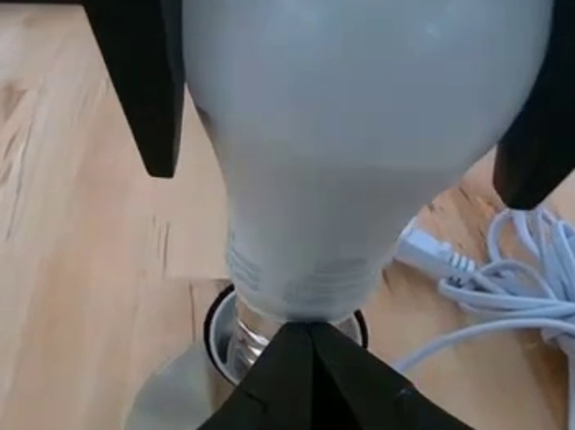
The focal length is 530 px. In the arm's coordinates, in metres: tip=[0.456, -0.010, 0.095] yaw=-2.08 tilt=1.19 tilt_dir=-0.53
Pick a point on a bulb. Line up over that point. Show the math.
Bulb: pixel (365, 54)
Going straight down, the gripper lands at: (314, 347)
Offset right in the picture ≈ 0.001 m
Offset up in the picture ≈ -0.005 m (measured in the arm's xy plane; from this camera angle, the point appears above the landing spot)
Picture right, in the arm's axes = (cos(yaw), sin(yaw)) = (cos(-2.08), sin(-2.08)) = (-0.487, -0.873)
Picture up, in the arm's axes = (-sin(yaw), cos(yaw)) = (0.873, -0.487)
Move = offset right * picture right + offset up * picture up = 0.001 * (-0.487, -0.873) + (-0.005) * (0.873, -0.487) = (-0.005, 0.002) m
New position = tip + move = (0.456, -0.010) + (-0.005, 0.002) = (0.451, -0.008) m
Distance to move = sqrt((-0.005)^2 + 0.002^2) = 0.005 m
Already lined up (within 0.02 m)? 0.005 < 0.02, so yes
